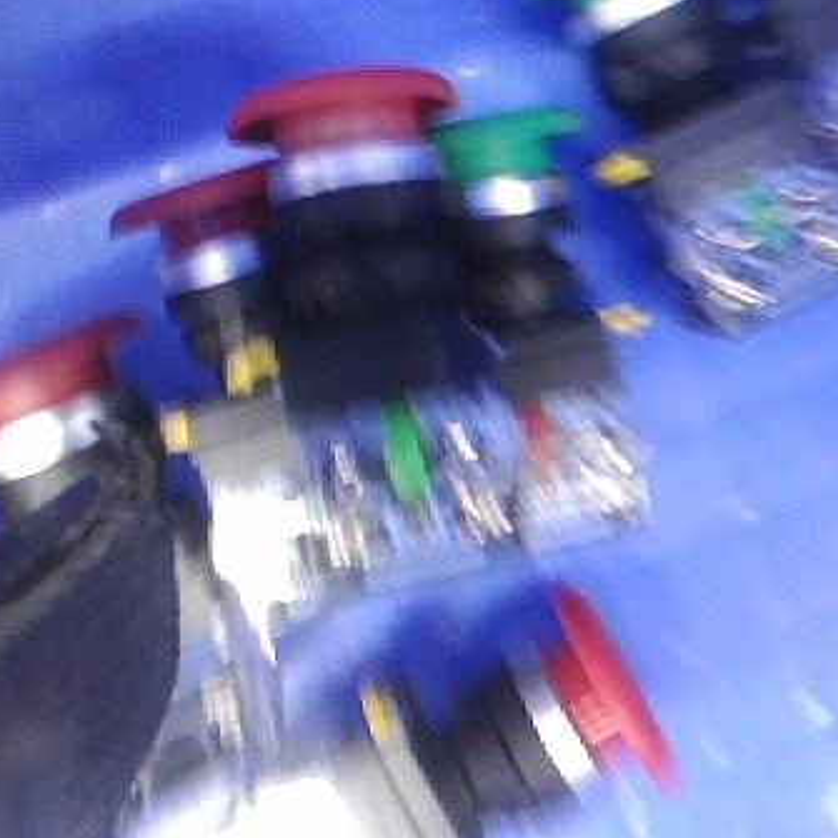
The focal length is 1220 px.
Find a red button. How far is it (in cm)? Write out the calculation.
Position in the image: (58, 368)
Edges: (19, 348), (43, 406)
Span in pixels = √((43 - 19)² + (406 - 348)²) = 63 px
Physical span ≈ 1.0 cm
Depth = focal length × physical span / span in pixels = 1220 × 1.0 / 63 = 19.4 cm
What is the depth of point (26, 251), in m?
0.232
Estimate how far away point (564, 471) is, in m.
0.218
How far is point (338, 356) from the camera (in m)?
0.186
